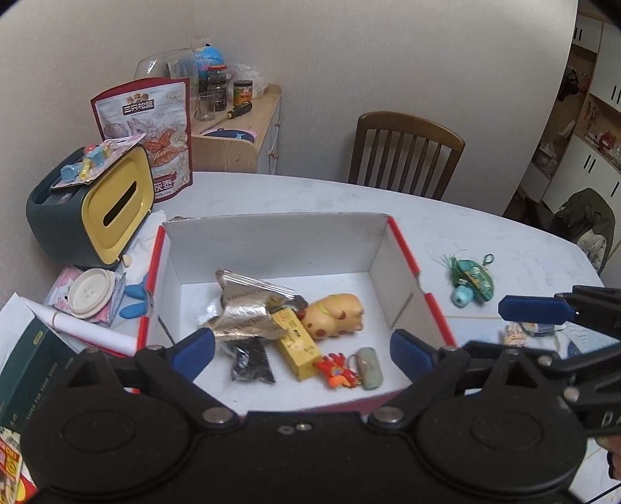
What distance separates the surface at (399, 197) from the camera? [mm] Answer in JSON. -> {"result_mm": 570}
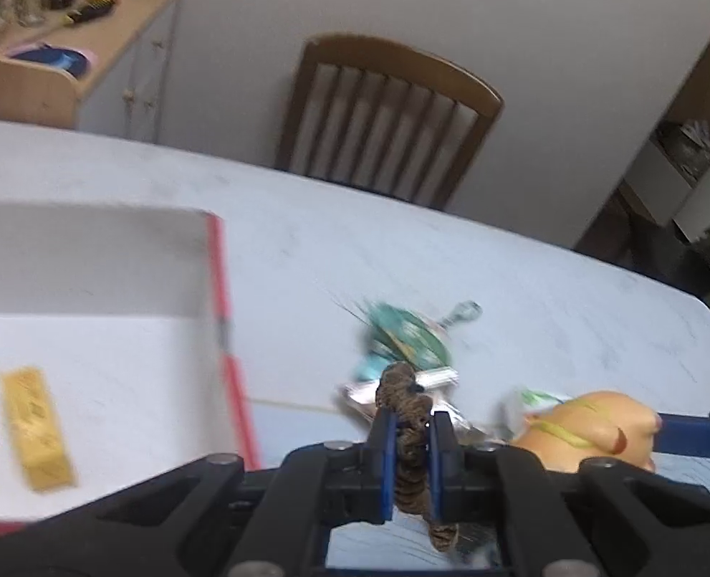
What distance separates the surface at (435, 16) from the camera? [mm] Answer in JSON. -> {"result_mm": 1058}
